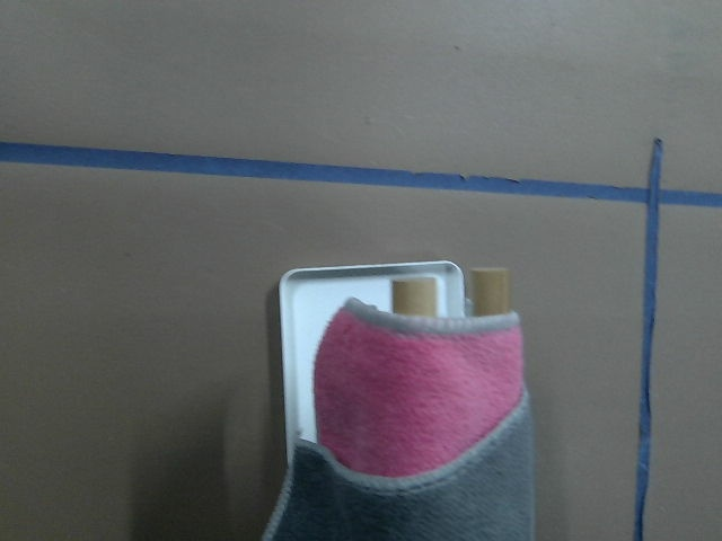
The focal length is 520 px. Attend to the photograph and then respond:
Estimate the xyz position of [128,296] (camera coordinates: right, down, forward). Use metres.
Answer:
(-0.125, 0.012, 0.281)

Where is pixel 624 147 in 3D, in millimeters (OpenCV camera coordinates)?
(172, -83, 343)

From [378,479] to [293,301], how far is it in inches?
5.49

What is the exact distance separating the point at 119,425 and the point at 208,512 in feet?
0.23

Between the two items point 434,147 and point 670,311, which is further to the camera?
point 670,311

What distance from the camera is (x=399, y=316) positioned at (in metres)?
0.18

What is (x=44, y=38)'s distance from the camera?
271mm

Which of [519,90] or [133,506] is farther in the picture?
[519,90]

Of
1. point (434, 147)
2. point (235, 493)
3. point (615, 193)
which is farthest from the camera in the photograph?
point (615, 193)

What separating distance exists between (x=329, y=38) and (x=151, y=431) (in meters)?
0.24

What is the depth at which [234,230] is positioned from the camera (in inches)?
11.49

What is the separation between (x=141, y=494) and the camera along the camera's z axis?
0.928 ft

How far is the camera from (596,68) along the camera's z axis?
1.108 ft

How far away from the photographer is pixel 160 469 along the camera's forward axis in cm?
28.5

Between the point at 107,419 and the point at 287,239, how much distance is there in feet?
0.45

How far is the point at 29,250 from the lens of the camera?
0.27 m

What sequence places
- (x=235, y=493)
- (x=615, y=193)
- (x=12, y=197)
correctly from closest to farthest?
(x=12, y=197)
(x=235, y=493)
(x=615, y=193)

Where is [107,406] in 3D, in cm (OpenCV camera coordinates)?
(-13.5, 7.1, 27.9)

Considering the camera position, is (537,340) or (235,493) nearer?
(235,493)

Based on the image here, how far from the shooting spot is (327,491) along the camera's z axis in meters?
0.19

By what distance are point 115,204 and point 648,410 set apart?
354mm

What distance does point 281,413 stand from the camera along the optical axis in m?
0.30

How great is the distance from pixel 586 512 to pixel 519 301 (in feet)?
0.48
